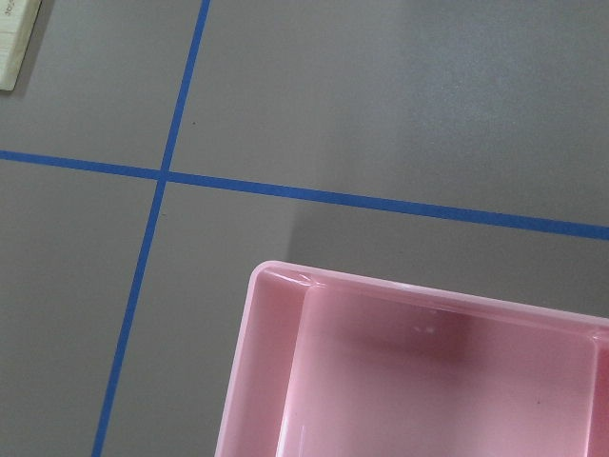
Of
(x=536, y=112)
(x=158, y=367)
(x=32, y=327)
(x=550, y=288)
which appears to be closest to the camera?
(x=550, y=288)

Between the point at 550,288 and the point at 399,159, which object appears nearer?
the point at 550,288

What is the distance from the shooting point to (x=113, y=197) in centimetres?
45.3

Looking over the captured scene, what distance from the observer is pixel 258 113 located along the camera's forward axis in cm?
42.5

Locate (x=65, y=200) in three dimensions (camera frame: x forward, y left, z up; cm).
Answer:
(46.9, 25.7, 2.8)

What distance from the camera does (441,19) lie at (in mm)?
392

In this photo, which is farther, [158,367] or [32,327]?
[32,327]

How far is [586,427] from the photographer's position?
1.021 ft

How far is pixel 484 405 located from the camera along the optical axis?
1.085 feet

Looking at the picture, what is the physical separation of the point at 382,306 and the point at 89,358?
0.29 meters

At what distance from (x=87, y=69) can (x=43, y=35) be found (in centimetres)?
8.5

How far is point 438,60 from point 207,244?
267mm

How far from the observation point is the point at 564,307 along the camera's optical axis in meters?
0.33

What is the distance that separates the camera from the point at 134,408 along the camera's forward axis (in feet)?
1.34

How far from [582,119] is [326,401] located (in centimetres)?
30.5

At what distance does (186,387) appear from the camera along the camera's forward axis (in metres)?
0.40

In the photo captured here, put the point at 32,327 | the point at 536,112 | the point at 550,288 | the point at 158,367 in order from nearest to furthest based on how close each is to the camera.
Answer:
the point at 550,288 → the point at 536,112 → the point at 158,367 → the point at 32,327

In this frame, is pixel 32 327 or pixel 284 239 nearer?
pixel 284 239

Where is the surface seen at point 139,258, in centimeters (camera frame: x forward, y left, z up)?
(43.3, 16.4, -3.1)

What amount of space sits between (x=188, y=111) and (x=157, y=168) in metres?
0.07

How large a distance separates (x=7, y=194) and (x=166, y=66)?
232 mm

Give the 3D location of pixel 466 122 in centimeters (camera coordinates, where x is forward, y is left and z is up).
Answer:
(37.1, -13.6, 8.8)

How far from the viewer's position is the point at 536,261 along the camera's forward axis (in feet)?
1.12
